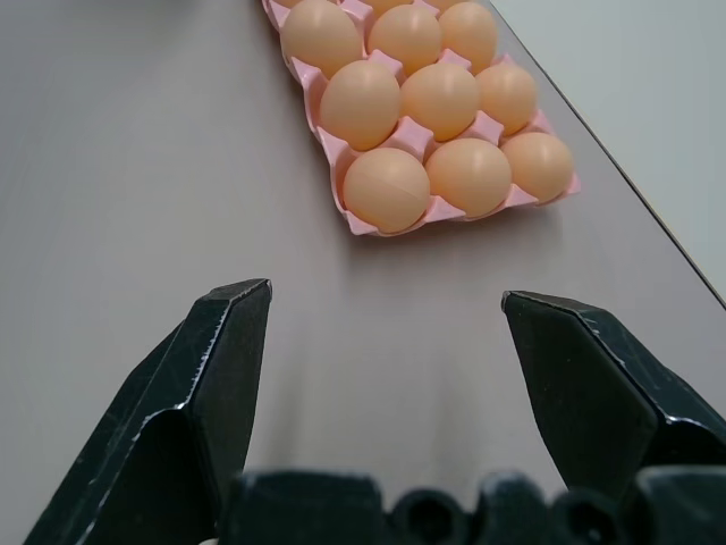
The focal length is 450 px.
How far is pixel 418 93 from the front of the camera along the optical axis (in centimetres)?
23.5

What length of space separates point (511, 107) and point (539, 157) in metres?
0.038

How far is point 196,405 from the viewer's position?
0.194 feet

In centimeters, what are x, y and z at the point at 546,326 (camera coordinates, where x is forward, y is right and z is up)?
(8.5, 3.6, -1.0)

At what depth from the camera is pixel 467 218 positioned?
0.227m

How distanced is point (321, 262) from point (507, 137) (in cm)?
13.3

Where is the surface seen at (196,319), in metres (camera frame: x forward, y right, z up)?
(0.071, -0.026, -0.008)

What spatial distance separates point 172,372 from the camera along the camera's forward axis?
0.062 m

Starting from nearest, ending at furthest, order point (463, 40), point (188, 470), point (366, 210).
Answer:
1. point (188, 470)
2. point (366, 210)
3. point (463, 40)

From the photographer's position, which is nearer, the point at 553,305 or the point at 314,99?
the point at 553,305

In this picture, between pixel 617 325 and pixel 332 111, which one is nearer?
pixel 617 325

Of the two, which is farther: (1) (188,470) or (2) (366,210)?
(2) (366,210)

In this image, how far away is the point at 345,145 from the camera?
0.220 metres

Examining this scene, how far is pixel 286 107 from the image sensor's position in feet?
0.860

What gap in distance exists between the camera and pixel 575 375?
7.5 centimetres

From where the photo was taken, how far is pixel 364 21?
26.3cm

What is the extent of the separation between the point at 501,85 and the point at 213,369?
24.2cm

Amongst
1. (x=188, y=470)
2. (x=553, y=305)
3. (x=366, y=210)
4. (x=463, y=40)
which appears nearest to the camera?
(x=188, y=470)

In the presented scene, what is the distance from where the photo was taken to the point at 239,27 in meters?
0.282

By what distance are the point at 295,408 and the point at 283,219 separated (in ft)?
0.302

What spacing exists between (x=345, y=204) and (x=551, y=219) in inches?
5.12

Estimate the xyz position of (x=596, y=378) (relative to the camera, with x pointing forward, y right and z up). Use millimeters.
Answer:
(69, 37, -17)

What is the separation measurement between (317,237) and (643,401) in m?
0.175
